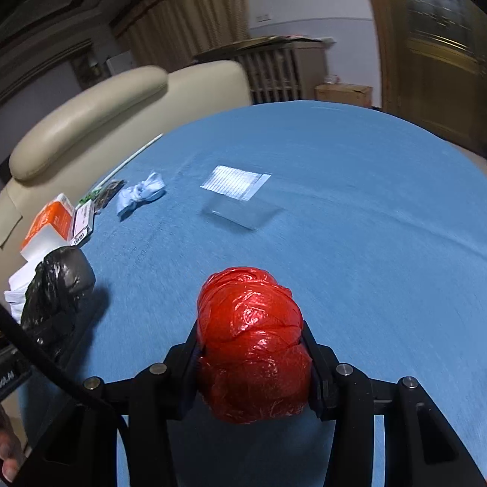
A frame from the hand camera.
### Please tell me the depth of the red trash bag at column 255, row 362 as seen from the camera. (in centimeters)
7.7 centimeters

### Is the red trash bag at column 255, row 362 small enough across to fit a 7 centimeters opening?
Yes

